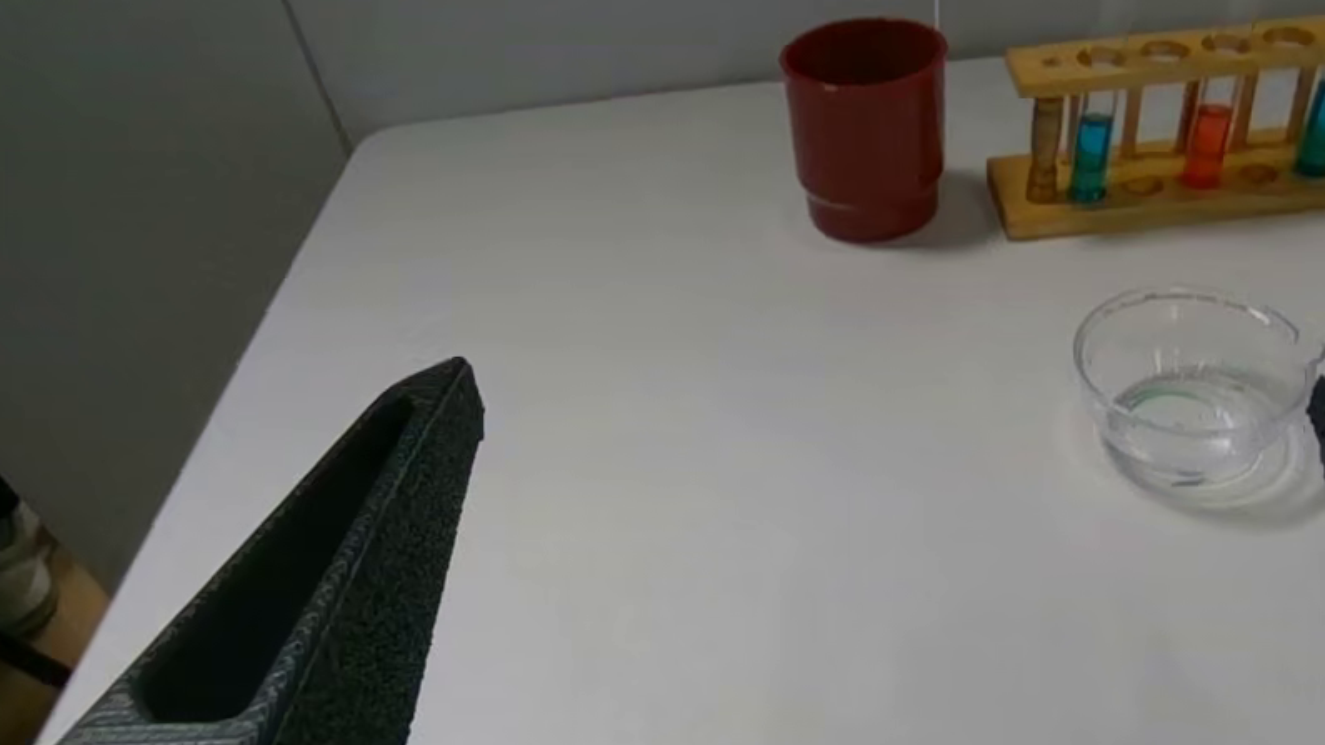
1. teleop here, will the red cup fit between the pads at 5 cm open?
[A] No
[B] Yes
[A]
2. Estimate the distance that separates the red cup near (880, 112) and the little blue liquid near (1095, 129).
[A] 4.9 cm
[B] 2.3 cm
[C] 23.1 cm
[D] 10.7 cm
[D]
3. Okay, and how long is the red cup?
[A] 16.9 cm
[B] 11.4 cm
[B]
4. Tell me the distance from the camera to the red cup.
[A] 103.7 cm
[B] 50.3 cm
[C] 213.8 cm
[B]
